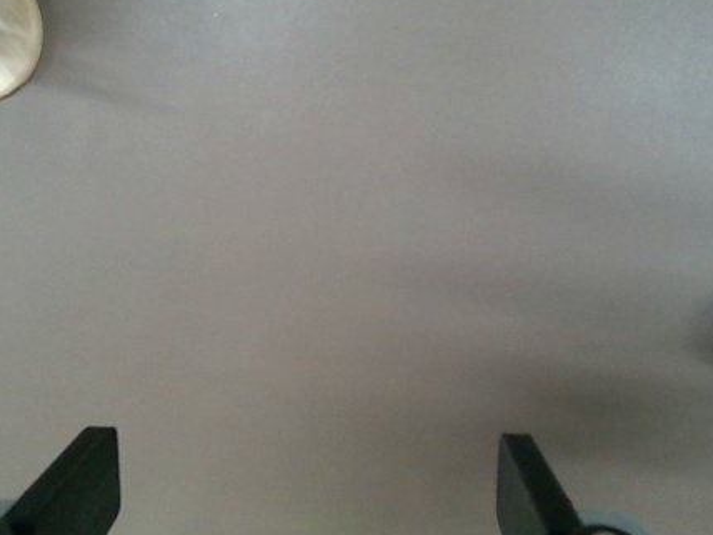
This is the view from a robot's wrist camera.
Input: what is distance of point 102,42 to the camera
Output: ~0.552 m.
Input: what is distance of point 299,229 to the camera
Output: ~0.599 m.
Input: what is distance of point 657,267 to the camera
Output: ~0.606 m.
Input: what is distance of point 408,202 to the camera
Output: ~0.591 m.
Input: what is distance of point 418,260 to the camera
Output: ~0.608 m.
